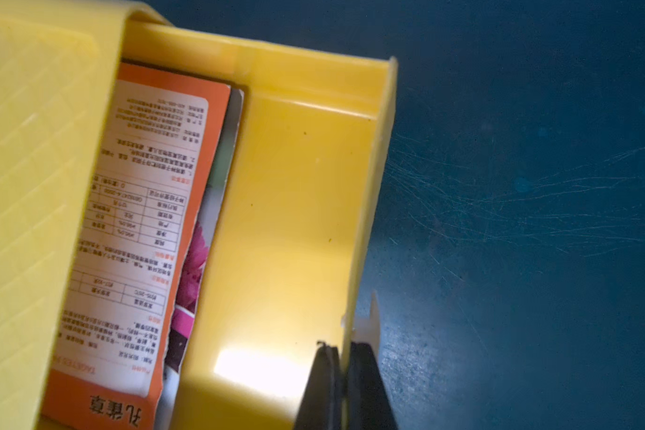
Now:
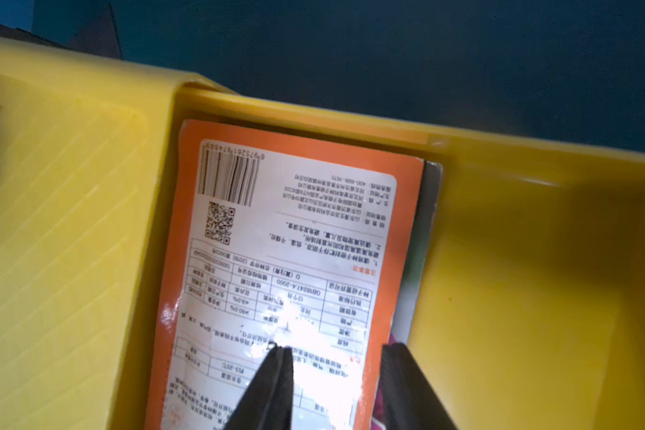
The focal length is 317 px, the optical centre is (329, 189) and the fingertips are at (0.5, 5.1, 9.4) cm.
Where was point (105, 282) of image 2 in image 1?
[46, 208]
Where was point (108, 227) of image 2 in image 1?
[49, 153]
